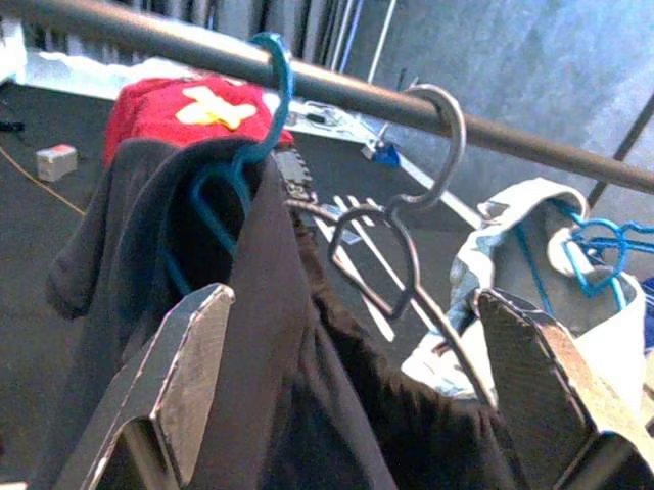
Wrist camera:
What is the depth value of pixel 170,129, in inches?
Depth: 45.0 in.
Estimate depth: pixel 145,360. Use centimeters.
It's 7.7 cm away.
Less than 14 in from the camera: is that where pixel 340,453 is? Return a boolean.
True
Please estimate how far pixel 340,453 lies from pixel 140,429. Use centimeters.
About 11.6 cm.
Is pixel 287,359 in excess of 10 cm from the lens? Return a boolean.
True
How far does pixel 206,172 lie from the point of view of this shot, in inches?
Roughly 8.9 in from the viewpoint.
